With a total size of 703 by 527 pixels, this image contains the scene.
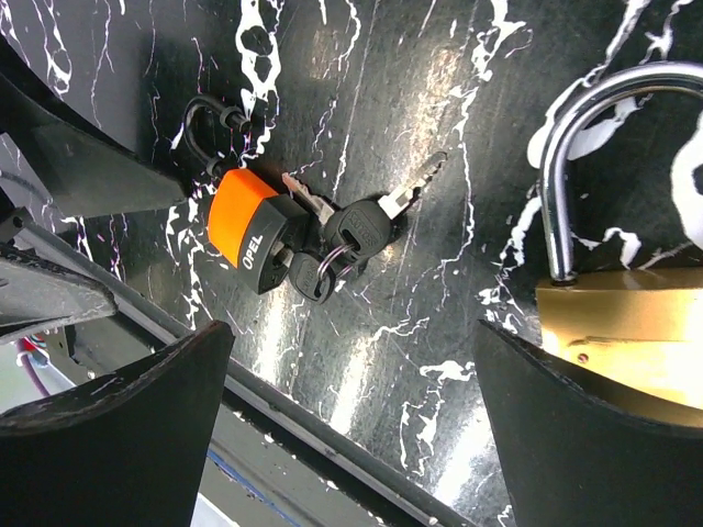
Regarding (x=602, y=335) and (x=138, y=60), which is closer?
(x=602, y=335)

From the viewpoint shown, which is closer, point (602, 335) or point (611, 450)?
point (611, 450)

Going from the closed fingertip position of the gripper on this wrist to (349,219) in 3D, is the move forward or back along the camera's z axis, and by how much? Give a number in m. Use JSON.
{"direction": "forward", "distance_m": 0.025}

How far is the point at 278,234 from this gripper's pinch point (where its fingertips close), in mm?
55

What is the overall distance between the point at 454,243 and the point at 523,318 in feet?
0.126

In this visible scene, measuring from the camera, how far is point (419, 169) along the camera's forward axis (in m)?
0.161

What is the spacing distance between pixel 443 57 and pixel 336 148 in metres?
0.055

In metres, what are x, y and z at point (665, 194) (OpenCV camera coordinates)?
(0.091, -0.022, 0.125)

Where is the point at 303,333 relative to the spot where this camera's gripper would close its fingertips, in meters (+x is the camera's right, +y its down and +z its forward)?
(-0.026, 0.015, 0.077)

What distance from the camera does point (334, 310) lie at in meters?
0.209

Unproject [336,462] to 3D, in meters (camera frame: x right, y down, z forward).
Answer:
(-0.012, 0.120, 0.265)

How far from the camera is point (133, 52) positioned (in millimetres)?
219

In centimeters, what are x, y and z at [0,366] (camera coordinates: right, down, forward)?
(-44.0, 12.2, 52.7)

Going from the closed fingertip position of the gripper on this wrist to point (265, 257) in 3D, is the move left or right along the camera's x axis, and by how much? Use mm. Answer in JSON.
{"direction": "left", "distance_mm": 37}

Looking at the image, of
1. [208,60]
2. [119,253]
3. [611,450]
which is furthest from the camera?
[119,253]

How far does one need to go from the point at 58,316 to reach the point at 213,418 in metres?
0.084

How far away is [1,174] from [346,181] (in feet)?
1.090

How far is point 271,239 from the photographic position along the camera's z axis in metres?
0.181

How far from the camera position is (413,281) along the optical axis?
0.592 feet

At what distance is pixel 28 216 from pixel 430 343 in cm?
22.3

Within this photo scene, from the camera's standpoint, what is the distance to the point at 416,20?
0.471 feet

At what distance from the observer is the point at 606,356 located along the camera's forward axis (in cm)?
13.4

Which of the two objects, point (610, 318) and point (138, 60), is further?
point (138, 60)

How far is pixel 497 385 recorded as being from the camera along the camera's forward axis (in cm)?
12.4

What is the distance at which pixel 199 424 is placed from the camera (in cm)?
11.9

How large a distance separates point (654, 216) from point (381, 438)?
0.161 meters

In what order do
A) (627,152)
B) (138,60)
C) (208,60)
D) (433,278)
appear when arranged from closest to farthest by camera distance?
1. (627,152)
2. (433,278)
3. (208,60)
4. (138,60)
